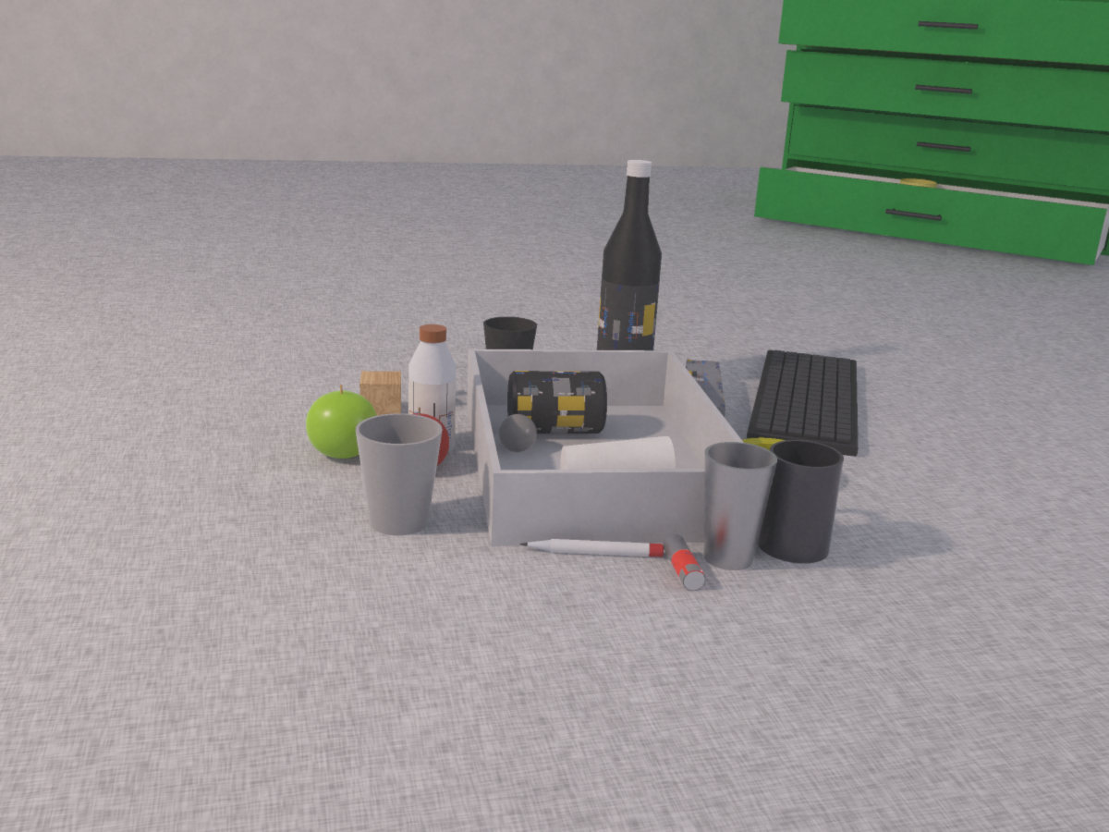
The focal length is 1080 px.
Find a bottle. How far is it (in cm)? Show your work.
Location: (630, 271)
Edges: (625, 350), (638, 160)
Size in pixels = √((638 − 625)² + (350 − 160)²) = 190 px
Real size ≈ 24.1 cm
Depth = focal length × real size / size in pixels = 1080 × 24.1 / 190 = 137.0 cm
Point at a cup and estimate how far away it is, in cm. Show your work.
Location: (398, 470)
Edges: (398, 413), (398, 534)
Size in pixels = 534 − 413 = 121 px
Real size ≈ 11.9 cm
Depth = focal length × real size / size in pixels = 1080 × 11.9 / 121 = 106.2 cm
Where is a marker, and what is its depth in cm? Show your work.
Location: (599, 547)
Edges: (519, 544), (662, 550)
Size in pixels = √((662 − 519)² + (550 − 544)²) = 143 px
Real size ≈ 13.4 cm
Depth = focal length × real size / size in pixels = 1080 × 13.4 / 143 = 101.2 cm
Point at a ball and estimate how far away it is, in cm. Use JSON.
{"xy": [517, 433], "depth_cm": 120.9}
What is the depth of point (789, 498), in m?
1.00
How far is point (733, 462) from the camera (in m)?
1.02
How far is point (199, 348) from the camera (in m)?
1.54
